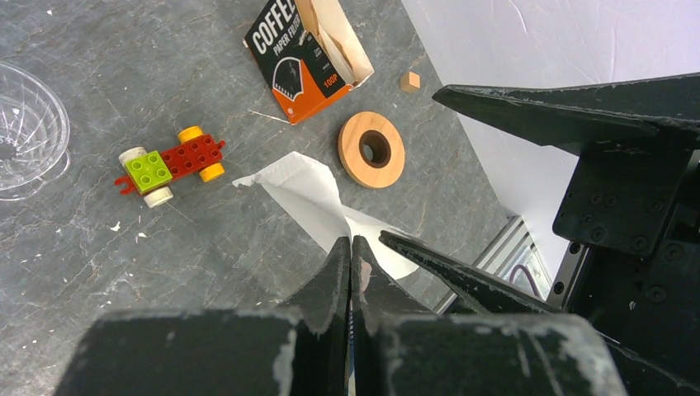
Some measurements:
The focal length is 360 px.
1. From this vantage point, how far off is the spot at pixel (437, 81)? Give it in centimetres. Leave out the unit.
70.2
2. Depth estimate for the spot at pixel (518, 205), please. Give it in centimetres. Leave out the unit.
76.5
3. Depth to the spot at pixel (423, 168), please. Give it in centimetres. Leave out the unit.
64.0
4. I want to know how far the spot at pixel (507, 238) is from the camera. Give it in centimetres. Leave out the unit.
73.8
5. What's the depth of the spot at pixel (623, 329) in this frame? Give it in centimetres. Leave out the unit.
13.0
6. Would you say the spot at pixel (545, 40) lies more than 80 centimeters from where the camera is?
no
